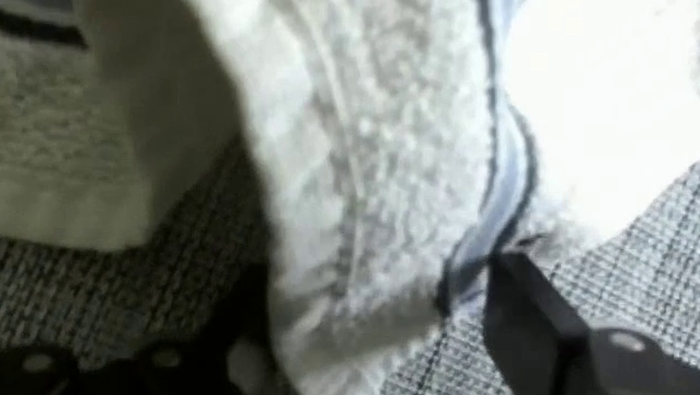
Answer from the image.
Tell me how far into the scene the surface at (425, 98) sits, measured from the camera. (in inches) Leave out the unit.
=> 4.5
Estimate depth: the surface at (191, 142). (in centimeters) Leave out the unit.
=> 13.5
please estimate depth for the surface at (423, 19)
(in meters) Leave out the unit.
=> 0.111
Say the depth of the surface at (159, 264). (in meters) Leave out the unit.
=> 0.150
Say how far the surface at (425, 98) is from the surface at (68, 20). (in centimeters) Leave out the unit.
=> 6.3
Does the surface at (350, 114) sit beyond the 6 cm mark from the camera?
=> Yes
